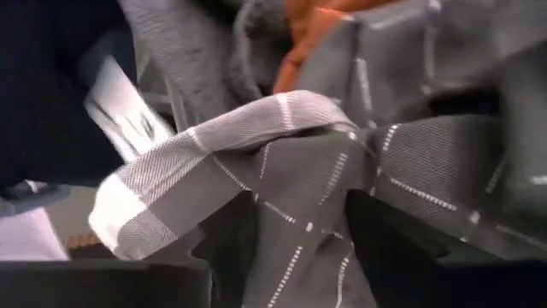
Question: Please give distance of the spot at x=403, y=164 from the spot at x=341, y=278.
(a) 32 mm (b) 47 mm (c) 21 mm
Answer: b

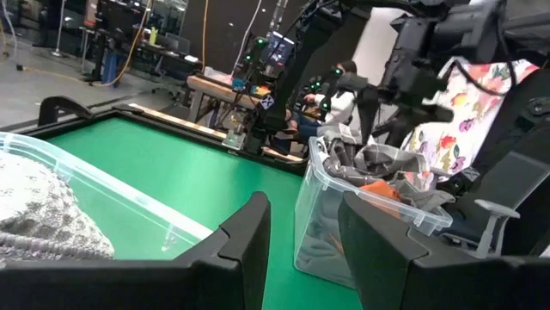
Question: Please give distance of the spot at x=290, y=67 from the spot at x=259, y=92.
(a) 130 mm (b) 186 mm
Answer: a

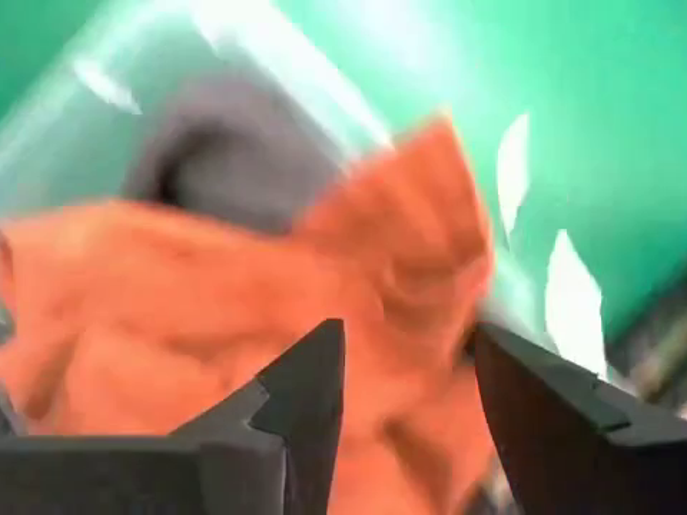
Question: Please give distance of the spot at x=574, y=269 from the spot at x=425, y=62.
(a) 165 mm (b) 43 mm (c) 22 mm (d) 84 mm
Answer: a

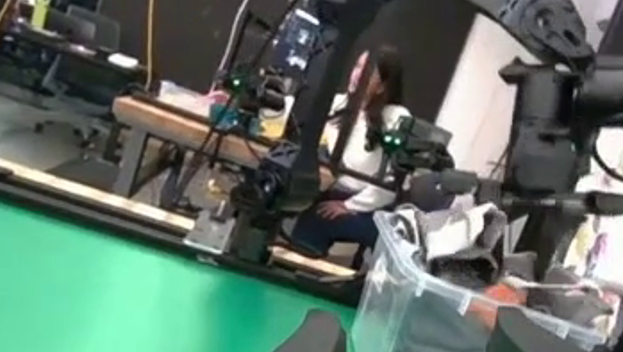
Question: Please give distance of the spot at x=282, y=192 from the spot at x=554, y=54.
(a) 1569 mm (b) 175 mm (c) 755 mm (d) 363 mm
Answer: d

